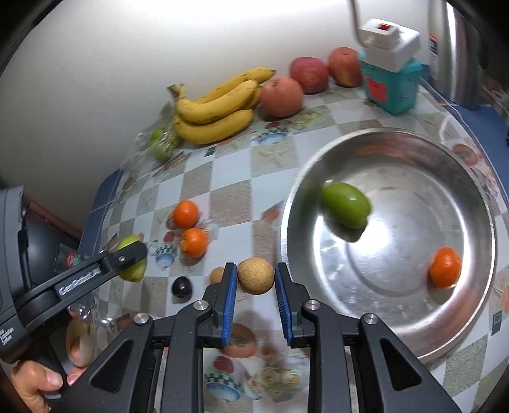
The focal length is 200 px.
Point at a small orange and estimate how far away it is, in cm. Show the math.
Pixel: (193, 241)
Edges: (193, 227), (193, 257)
Size in the image = 257 - 227 = 30 px
Actual size: about 3.7 cm
Depth = focal length * actual size / size in the image = 200 * 3.7 / 30 = 24.7 cm
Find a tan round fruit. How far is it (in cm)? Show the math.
Pixel: (255, 271)
Edges: (254, 257), (258, 294)
Size in the image = sqrt((258 - 254)^2 + (294 - 257)^2) = 37 px
Actual size: about 2.4 cm
Depth = focal length * actual size / size in the image = 200 * 2.4 / 37 = 13.0 cm
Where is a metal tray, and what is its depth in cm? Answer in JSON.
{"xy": [421, 222], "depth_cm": 14.4}
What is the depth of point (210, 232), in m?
0.255
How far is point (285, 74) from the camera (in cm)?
32.8
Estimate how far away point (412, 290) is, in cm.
12.6
